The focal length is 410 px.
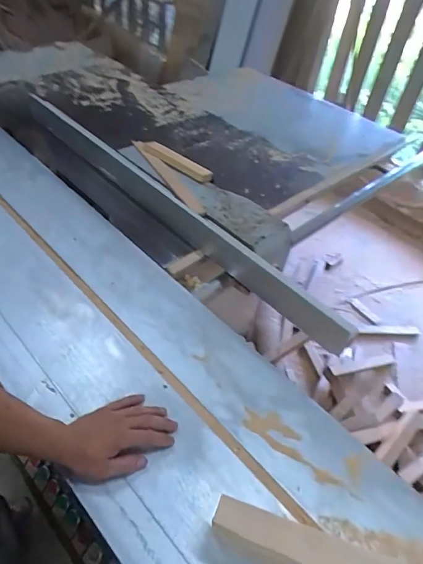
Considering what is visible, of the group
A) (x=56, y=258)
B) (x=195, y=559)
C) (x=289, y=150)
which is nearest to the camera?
(x=195, y=559)

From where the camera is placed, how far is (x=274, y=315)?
67.97 inches

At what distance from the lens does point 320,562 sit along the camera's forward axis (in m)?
0.446

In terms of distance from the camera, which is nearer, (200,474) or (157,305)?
(200,474)

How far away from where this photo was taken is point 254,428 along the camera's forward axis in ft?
2.157

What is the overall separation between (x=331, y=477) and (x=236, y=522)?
0.200 metres

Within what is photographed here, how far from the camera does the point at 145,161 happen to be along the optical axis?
1.067 m

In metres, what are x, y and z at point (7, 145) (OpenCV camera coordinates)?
(-0.580, -0.390, 1.156)

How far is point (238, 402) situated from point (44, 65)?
61.27 inches

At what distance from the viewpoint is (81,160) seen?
1.116 metres

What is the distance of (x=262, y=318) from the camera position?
177.0 cm

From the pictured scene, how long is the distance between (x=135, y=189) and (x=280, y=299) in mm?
462

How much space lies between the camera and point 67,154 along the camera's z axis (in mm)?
1130

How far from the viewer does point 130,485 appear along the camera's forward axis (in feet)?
1.876

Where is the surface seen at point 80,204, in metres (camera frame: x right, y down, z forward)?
(-0.325, -0.192, 1.003)

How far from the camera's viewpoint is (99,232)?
3.058 ft

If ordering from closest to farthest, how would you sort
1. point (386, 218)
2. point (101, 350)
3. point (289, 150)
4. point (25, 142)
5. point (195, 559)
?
point (195, 559) < point (101, 350) < point (25, 142) < point (289, 150) < point (386, 218)

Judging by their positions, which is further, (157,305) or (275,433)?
(157,305)

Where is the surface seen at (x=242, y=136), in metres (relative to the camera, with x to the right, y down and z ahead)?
(0.100, -0.476, 1.326)

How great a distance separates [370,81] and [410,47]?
375mm

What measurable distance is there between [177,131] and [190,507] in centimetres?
111.5

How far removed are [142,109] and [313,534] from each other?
133.7cm
